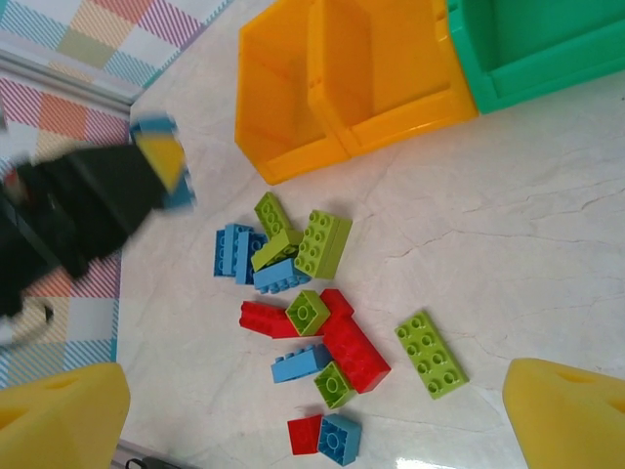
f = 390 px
Input: Right or left? Which way must the long lime brick at (430,355) be moved for it to appear horizontally centred in the photo?
Output: Left
Input: For a robot that picked up the long lime brick at (430,355), which way would it carry it to reach the light blue brick at (301,362), left or right in the frame?
Output: Left
Input: With an aperture of 2 in, is the gripper wide enough for the light blue brick at (301,362)? Answer yes or no.
Output: Yes
Input: To get the small red brick at (305,434) to the long lime brick at (430,355), which way does it have to go in the frame: down or up?
Output: Up
Input: Which direction in the image, down or up, should the light blue brick at (301,362) be moved toward the small red brick at (305,434)?
Output: Down
Input: Which way across the photo must the long lime brick at (430,355) be dragged so that it reaches the small red brick at (305,434)? Answer right or left.
Output: Left
